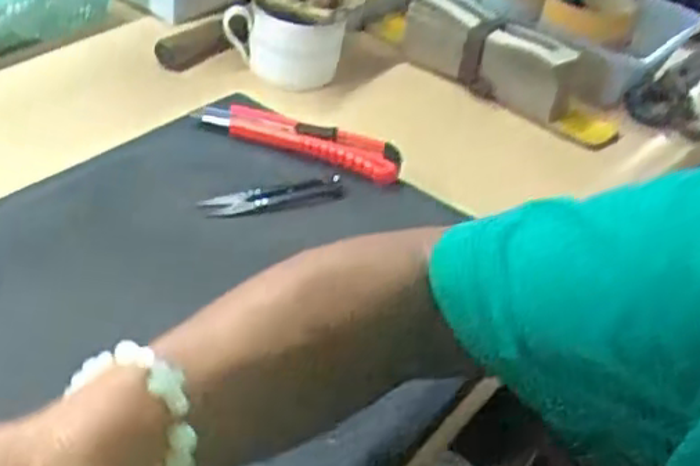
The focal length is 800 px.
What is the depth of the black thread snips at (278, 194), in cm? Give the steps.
Edge pixels: (199, 207), (341, 180)
True size across the line of sight ≈ 9.7 cm
Size in pixels = √((341 − 199)² + (207 − 180)²) = 145 px
Distance from the camera = focal length × true size / size in pixels = 800 × 9.7 / 145 = 53.5 cm
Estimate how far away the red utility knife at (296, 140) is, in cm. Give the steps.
Edge pixels: (202, 107), (399, 170)
True size across the line of sight ≈ 15.0 cm
Size in pixels = √((399 − 202)² + (170 − 107)²) = 207 px
Distance from the camera = focal length × true size / size in pixels = 800 × 15.0 / 207 = 58.0 cm
